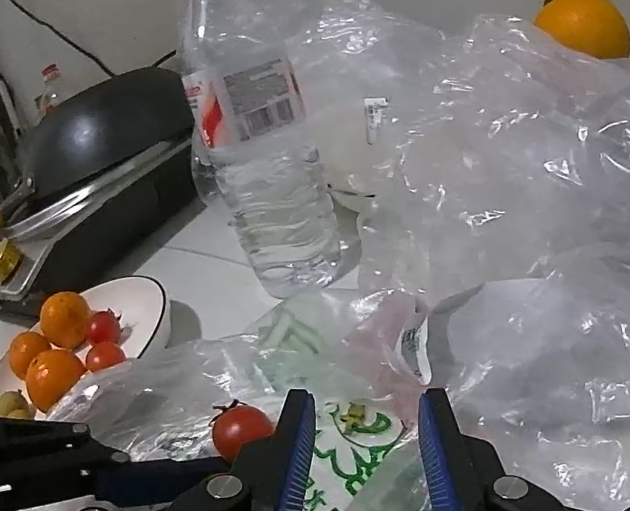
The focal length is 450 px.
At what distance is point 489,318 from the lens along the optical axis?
0.460 ft

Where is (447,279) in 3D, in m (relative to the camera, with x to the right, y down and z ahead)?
(0.048, 0.009, 0.159)

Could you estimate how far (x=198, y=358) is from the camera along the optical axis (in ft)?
0.736

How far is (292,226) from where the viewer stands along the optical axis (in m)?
0.272

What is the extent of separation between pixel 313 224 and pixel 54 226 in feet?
0.950

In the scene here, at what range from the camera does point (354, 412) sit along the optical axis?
193 millimetres

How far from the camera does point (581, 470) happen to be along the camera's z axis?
11.0cm

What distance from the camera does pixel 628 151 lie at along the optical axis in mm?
94

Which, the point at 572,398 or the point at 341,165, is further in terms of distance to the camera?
the point at 341,165

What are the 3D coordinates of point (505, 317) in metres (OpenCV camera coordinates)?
(0.062, 0.020, 0.137)

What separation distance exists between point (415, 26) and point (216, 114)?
150 mm

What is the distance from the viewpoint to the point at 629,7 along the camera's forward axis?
0.342m

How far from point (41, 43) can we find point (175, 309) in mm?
863

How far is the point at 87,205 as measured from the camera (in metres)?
0.415

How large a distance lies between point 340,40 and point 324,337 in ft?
0.690

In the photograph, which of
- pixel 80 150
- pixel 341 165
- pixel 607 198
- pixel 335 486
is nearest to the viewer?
pixel 607 198

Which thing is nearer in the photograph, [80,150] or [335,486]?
[335,486]

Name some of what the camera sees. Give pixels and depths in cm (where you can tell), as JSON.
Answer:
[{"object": "cooker", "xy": [107, 126], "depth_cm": 47.6}, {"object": "tomato", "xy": [241, 431]}]
